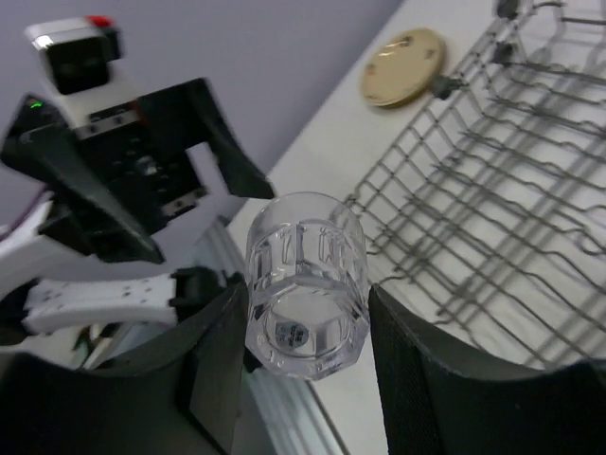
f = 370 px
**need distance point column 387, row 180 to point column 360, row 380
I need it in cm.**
29.1 cm

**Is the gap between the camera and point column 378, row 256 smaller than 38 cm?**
No

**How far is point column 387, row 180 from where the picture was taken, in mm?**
572 mm

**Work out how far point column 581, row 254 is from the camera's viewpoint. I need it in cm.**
37.3 cm

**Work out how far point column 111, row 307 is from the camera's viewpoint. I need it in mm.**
526 mm

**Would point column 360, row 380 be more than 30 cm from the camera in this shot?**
Yes

